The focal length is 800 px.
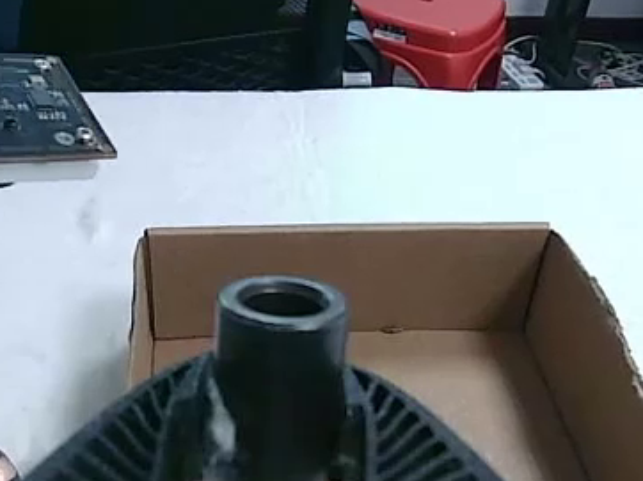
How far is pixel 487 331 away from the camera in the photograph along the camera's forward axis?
311mm

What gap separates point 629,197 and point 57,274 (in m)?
0.269

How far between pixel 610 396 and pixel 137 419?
0.183 meters

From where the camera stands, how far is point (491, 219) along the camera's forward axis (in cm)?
37.3

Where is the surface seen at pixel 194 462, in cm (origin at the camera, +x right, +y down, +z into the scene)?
(-1.9, 3.3, 11.8)

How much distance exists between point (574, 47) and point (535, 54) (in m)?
0.080

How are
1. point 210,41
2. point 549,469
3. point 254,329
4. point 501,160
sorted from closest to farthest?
point 254,329 < point 549,469 < point 501,160 < point 210,41

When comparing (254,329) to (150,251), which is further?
(150,251)

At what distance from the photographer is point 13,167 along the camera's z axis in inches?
6.49

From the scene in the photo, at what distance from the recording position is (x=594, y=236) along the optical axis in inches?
14.48

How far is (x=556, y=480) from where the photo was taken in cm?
26.1

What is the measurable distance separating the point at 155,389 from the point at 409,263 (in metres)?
0.177

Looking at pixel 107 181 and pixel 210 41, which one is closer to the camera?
pixel 107 181

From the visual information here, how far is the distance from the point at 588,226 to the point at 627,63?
1537 mm

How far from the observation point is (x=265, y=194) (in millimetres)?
377

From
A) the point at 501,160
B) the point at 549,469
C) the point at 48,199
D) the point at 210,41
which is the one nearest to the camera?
the point at 549,469

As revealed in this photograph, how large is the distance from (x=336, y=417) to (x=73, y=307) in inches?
8.37

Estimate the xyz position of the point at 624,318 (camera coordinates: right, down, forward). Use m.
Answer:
(0.122, 0.032, 0.327)

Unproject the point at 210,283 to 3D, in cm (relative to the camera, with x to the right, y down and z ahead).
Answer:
(-3.9, 1.5, 28.3)

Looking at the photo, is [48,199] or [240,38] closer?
[48,199]

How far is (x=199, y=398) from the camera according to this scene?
120mm

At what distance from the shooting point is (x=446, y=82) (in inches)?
48.57

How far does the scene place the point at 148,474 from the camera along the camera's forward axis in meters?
0.102
